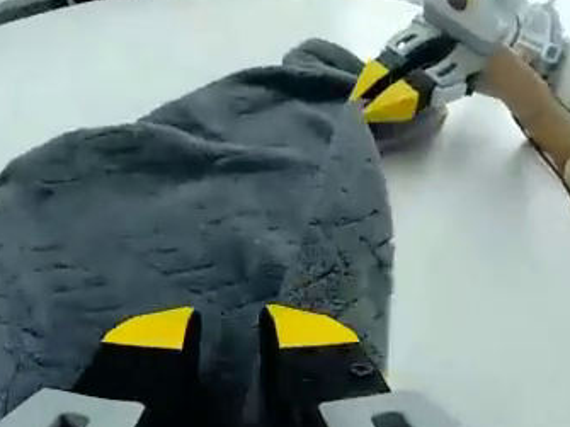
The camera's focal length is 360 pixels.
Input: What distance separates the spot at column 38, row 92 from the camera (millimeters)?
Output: Approx. 329 mm
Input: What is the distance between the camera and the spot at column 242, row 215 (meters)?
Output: Approx. 0.217 m
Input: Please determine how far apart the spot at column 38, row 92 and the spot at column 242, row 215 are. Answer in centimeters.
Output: Approx. 31.2 cm
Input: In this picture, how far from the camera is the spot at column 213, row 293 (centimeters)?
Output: Approx. 17.2 cm
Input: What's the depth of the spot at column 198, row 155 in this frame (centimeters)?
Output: Approx. 24.6 cm
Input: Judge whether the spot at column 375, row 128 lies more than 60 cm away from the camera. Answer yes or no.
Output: No
